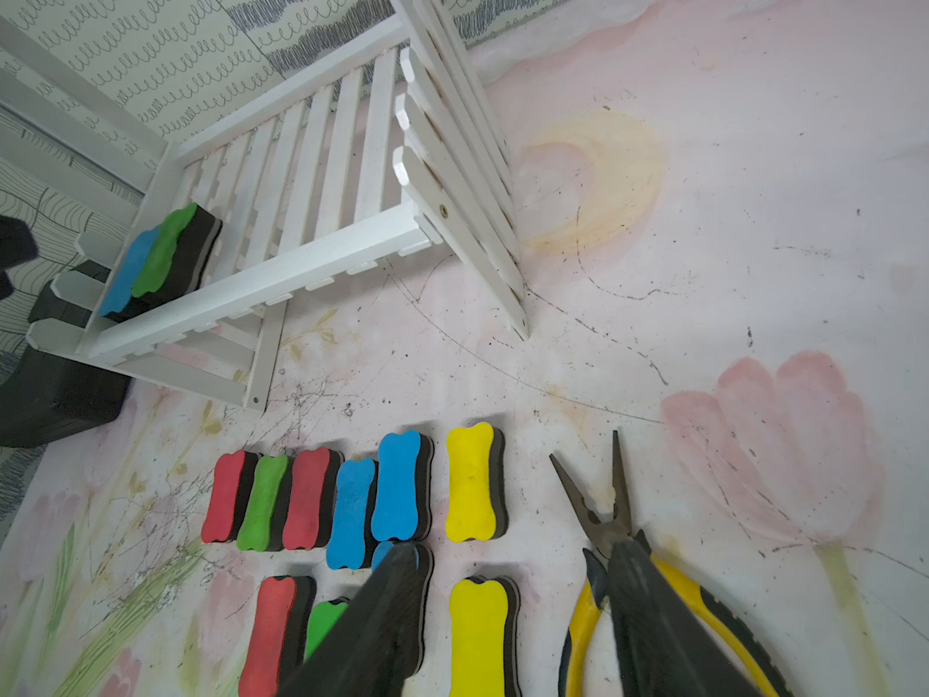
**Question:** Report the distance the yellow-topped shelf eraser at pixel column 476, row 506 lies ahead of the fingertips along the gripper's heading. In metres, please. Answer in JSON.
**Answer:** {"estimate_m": 0.120}

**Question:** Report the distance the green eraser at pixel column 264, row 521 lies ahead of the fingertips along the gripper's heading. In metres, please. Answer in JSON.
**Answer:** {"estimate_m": 0.159}

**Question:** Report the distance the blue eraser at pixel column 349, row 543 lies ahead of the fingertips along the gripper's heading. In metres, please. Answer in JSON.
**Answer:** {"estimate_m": 0.128}

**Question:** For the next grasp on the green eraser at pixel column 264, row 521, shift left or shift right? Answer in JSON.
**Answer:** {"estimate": "left"}

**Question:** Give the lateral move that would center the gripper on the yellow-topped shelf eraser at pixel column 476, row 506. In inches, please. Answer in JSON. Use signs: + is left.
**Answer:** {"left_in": 0.9}

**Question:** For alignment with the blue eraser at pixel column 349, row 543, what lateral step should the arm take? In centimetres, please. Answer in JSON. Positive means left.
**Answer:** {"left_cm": 11.7}

